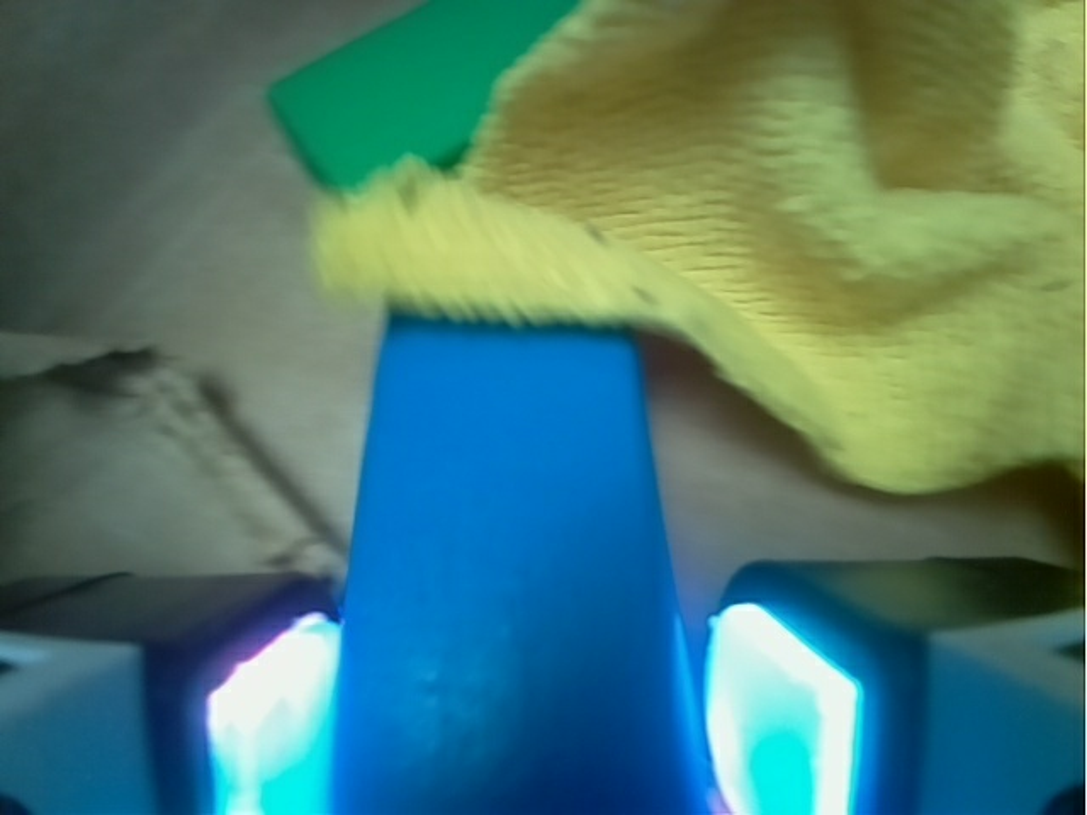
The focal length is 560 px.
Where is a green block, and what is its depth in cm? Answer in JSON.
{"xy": [405, 89], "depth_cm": 7.9}
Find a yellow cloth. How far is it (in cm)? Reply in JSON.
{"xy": [827, 191], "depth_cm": 6.3}
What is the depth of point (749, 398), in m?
0.075
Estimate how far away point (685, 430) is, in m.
0.073
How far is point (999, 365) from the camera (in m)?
0.062
